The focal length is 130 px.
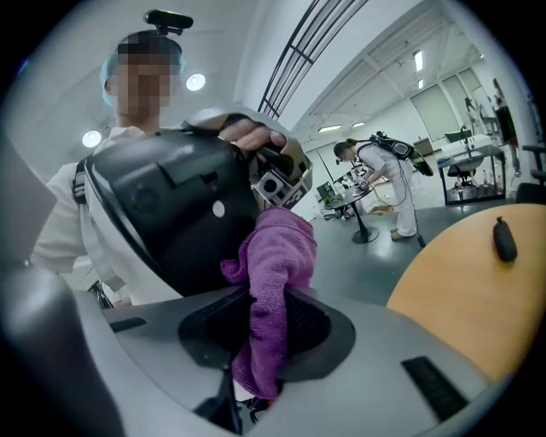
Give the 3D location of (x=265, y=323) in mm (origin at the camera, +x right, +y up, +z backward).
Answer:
(-3, -75, -79)

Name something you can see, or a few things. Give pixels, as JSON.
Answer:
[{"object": "cloth", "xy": [275, 252]}]

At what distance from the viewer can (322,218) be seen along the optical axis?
11.624ft

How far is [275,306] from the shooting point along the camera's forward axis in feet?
0.269

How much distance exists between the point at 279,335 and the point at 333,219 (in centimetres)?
333.0

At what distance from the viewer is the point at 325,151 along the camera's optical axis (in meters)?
4.288

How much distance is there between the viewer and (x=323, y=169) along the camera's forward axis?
429.4 centimetres

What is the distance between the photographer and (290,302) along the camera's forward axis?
82 mm

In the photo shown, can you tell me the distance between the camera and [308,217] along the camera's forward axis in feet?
13.108

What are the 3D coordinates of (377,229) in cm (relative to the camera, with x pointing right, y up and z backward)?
(174.9, -13.6, -172.9)

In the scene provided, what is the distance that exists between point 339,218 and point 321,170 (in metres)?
2.273

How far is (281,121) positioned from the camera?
8.445 feet

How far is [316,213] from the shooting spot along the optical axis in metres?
4.051
